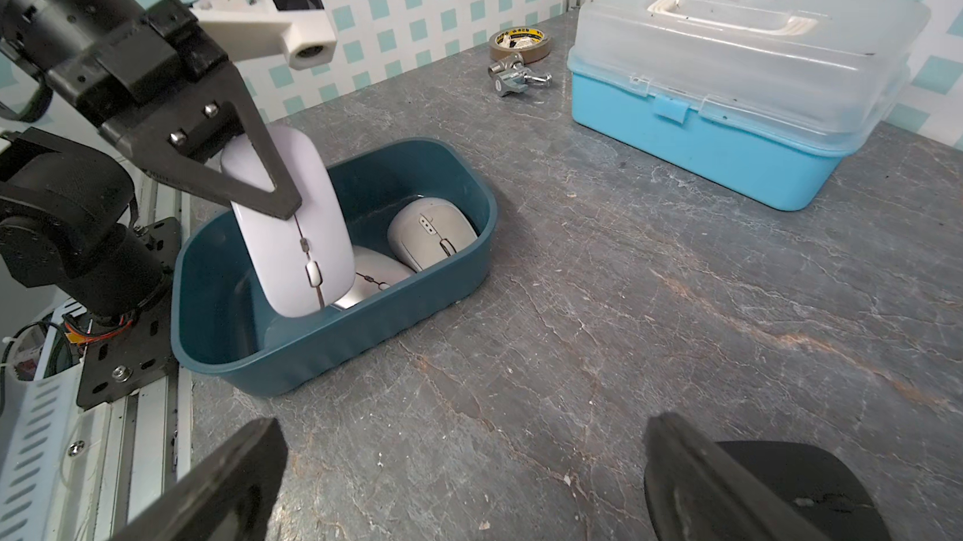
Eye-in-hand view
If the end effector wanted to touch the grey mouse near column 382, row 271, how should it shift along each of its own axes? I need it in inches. 2.8 left; 3.4 down; 8.3 forward
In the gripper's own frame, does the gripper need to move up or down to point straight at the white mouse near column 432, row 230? down
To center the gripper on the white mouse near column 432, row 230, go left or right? left
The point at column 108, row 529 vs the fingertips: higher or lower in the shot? lower
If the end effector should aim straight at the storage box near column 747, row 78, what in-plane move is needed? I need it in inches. 9.0 right; 1.9 up
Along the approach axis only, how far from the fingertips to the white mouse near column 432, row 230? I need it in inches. 9.1
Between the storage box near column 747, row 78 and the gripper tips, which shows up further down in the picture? the gripper tips
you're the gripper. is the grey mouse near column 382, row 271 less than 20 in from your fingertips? yep
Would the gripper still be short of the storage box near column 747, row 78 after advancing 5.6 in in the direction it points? yep
